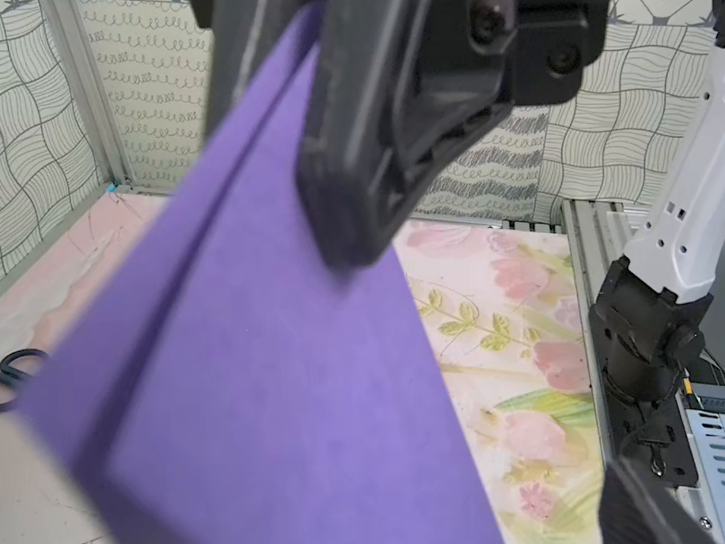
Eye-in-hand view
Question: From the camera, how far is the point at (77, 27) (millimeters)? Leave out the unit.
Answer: 791

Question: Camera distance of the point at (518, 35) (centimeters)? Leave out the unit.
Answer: 11.4

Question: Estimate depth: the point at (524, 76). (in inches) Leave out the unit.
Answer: 4.7

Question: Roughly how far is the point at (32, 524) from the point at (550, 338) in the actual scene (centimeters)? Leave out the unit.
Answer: 51.8

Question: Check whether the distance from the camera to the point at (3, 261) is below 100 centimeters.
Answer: yep

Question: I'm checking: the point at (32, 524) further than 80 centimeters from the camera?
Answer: nope

